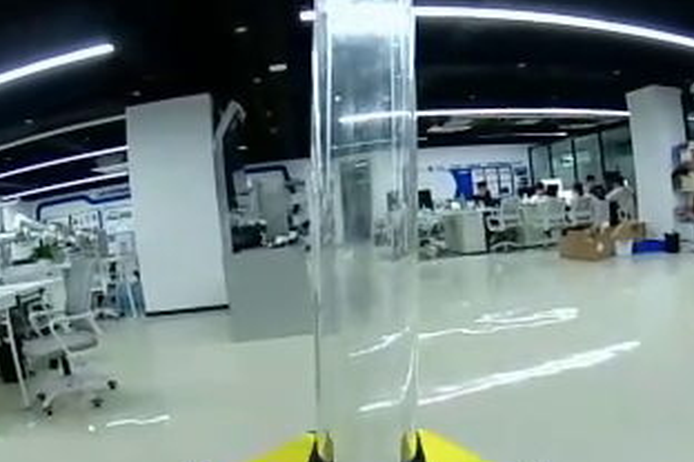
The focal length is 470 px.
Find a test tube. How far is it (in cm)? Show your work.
Position in the image: (361, 116)
Endpoints: (316, 355), (414, 355)
Size in the image = 414 − 316 = 98 px
Actual size ≈ 2.0 cm
Depth = focal length × actual size / size in the image = 470 × 2.0 / 98 = 9.6 cm
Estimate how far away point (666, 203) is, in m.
5.288
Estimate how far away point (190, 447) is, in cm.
199.6
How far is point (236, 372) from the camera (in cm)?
302.7
